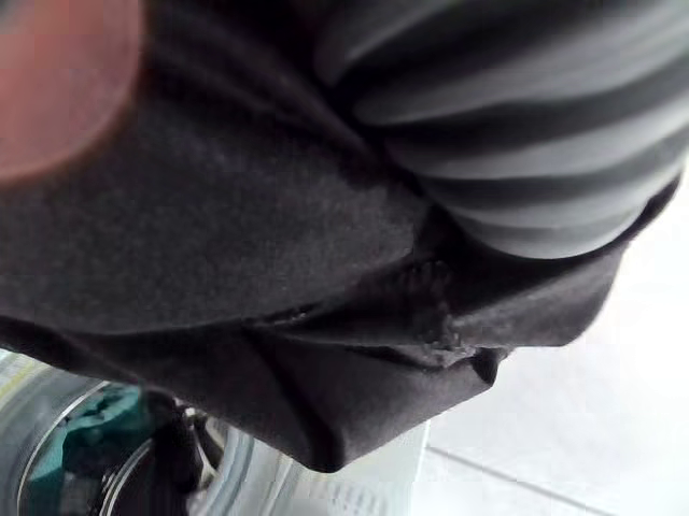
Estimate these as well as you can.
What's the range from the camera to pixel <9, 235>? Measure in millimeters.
Estimated at 56 mm.
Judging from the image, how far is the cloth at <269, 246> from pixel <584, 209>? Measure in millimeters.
Roughly 61 mm in a straight line.
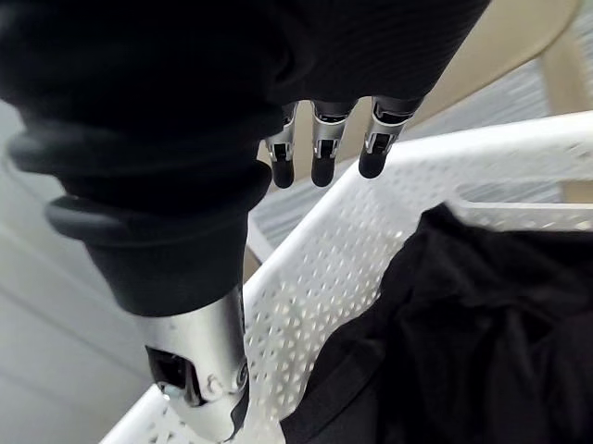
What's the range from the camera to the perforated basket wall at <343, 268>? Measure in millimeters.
Estimated at 243 mm.
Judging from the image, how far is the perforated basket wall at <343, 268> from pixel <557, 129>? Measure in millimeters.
Roughly 158 mm in a straight line.
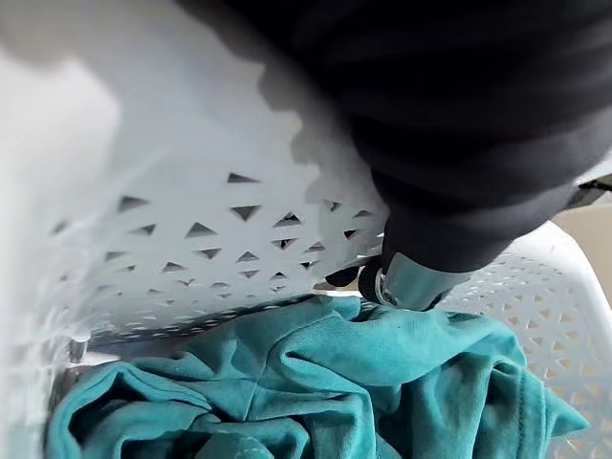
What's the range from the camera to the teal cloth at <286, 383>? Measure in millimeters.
Estimated at 119 mm.
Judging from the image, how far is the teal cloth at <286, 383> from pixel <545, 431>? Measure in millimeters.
Roughly 123 mm in a straight line.
